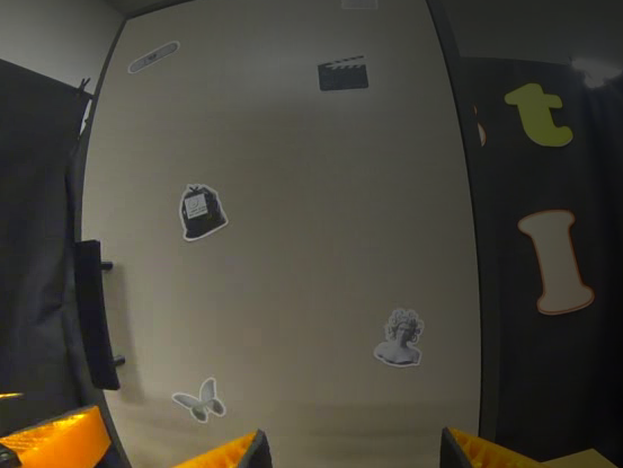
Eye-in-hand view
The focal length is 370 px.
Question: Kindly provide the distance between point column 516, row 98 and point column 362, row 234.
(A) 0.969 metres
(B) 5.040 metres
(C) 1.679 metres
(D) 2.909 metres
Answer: (A)

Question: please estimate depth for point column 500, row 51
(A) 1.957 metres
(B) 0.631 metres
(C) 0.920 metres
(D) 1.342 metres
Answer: (C)

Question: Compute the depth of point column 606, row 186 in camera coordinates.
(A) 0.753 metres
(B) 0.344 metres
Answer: (A)

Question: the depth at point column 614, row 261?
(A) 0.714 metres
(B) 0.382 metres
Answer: (A)

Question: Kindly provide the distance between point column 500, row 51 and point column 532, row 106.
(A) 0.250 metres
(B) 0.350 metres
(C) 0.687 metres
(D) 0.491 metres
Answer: (A)

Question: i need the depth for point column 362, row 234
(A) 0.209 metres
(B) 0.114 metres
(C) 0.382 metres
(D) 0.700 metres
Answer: (A)

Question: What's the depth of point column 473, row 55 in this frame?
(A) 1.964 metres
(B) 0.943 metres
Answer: (B)

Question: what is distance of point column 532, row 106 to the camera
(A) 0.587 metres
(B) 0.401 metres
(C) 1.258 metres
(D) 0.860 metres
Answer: (D)

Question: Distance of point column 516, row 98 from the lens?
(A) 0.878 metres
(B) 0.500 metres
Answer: (A)

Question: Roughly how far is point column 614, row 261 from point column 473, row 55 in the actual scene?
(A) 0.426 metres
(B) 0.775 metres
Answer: (B)

